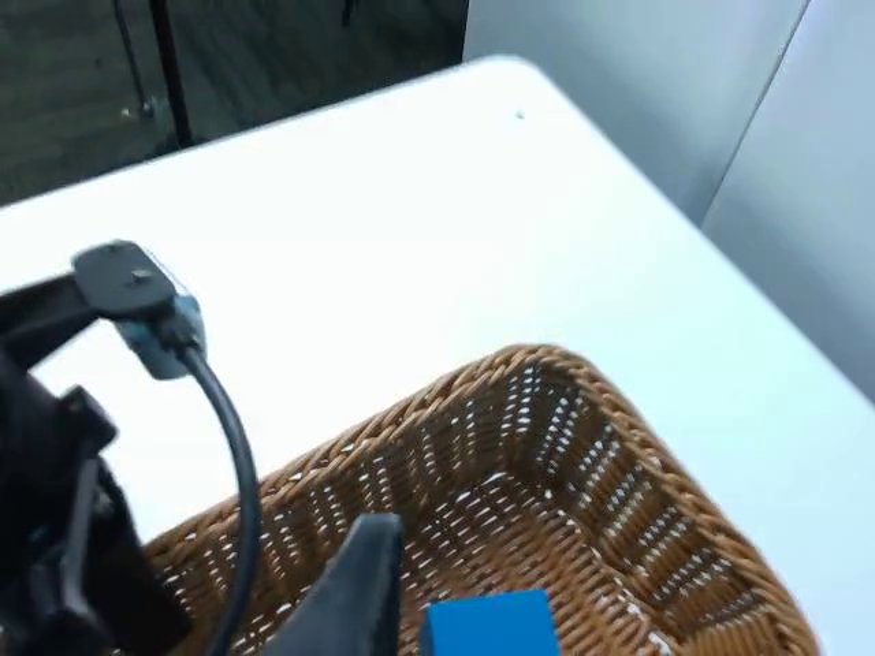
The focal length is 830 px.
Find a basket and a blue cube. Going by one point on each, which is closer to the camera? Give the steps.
Basket: at (602, 453), depth ~ 46.3 cm
Blue cube: at (491, 630), depth ~ 32.0 cm
Depths: 32.0 < 46.3
Closer to the camera: blue cube
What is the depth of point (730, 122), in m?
0.705
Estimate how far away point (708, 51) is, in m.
0.696
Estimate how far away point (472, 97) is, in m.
0.782
